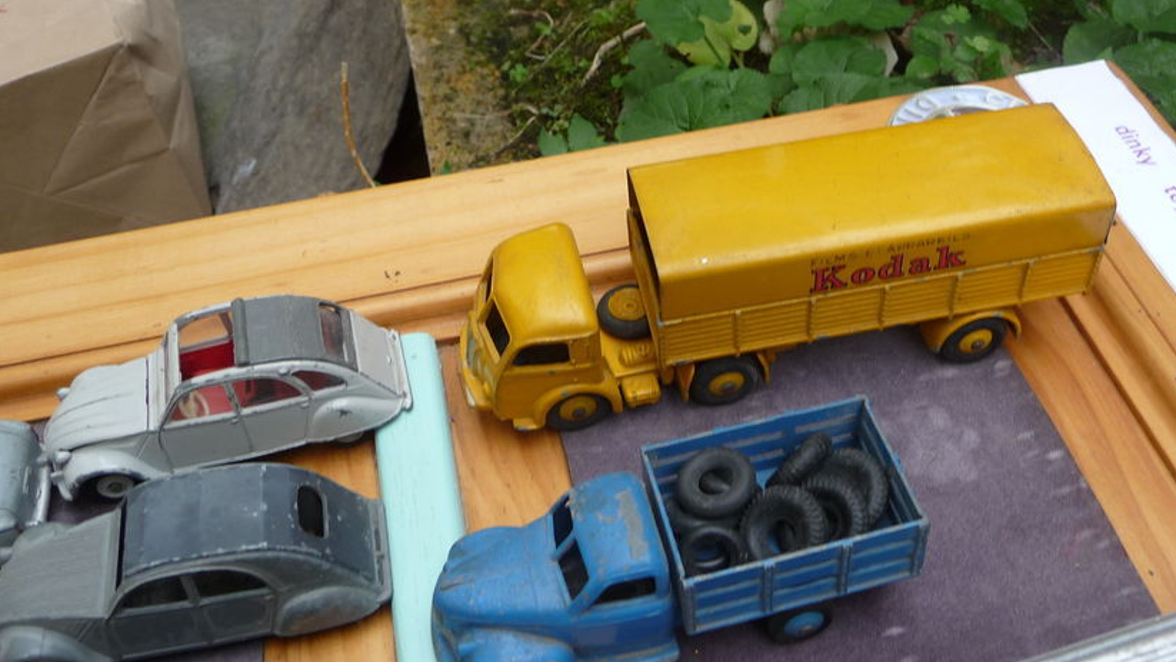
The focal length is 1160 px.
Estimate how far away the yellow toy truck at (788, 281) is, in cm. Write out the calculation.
Opposite edges: (463, 327), (1114, 215)
Actual size ≈ 17.1 cm
Apparent size = √((1114 - 463)² + (327 - 215)²) = 661 px
Depth = focal length × actual size / apparent size = 1160 × 17.1 / 661 = 30.0 cm
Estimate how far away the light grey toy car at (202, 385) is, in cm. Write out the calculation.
Opposite edges: (41, 436), (401, 348)
Actual size ≈ 9.2 cm
Apparent size = √((401 - 41)² + (436 - 348)²) = 371 px
Depth = focal length × actual size / apparent size = 1160 × 9.2 / 371 = 28.8 cm
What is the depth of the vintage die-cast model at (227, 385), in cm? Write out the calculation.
Opposite edges: (43, 431), (400, 343)
Actual size ≈ 9.1 cm
Apparent size = √((400 - 43)² + (431 - 343)²) = 368 px
Depth = focal length × actual size / apparent size = 1160 × 9.1 / 368 = 28.7 cm
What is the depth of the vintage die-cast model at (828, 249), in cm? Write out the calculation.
Opposite edges: (466, 319), (1113, 211)
Actual size ≈ 17.0 cm
Apparent size = √((1113 - 466)² + (319 - 211)²) = 656 px
Depth = focal length × actual size / apparent size = 1160 × 17.0 / 656 = 30.1 cm
